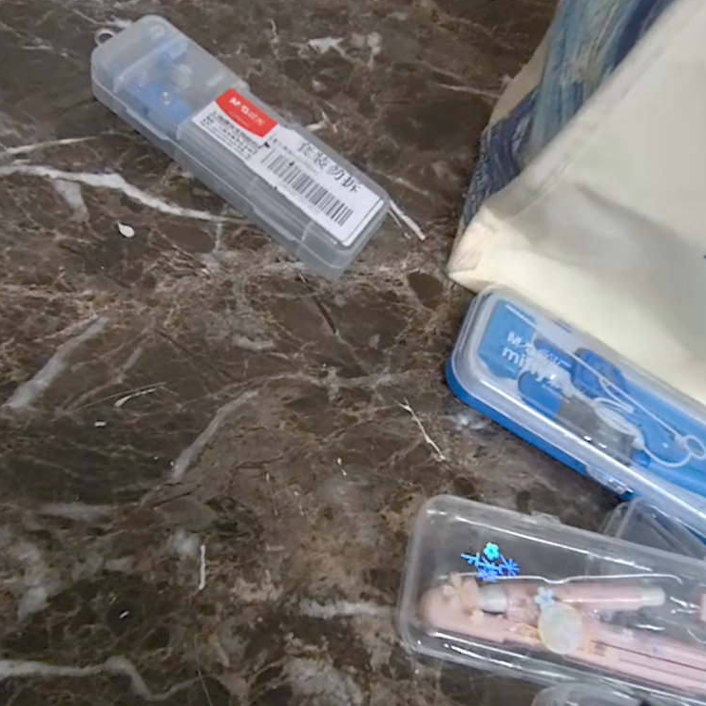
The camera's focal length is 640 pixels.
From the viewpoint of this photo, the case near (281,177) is 24 centimeters away.
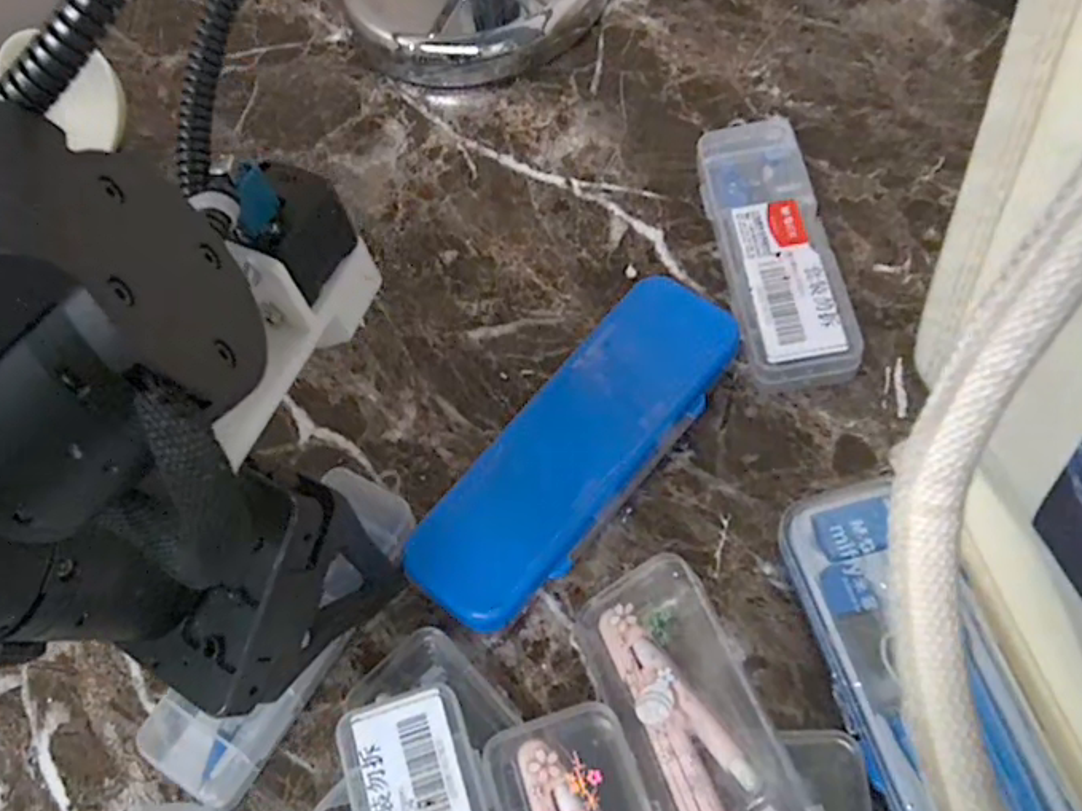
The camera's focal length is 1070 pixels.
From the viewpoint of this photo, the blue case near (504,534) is 39 centimeters away.
